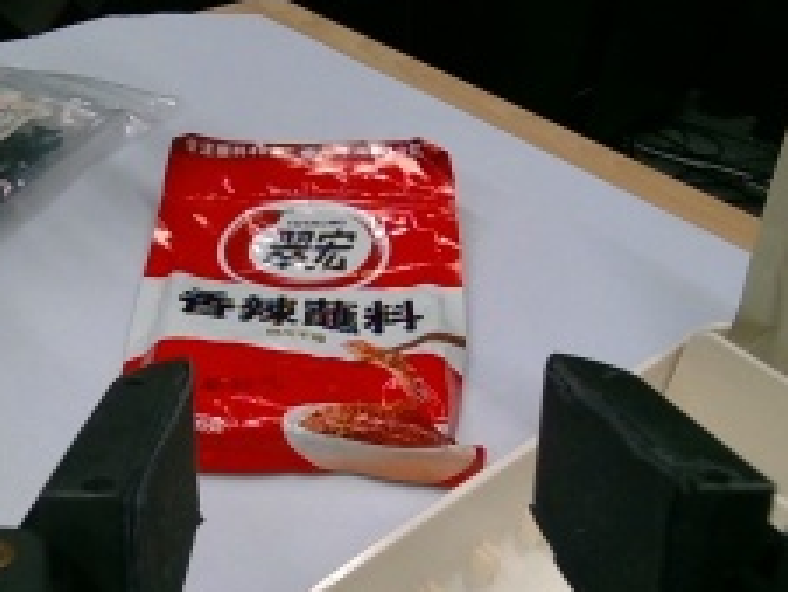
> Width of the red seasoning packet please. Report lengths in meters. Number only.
0.151
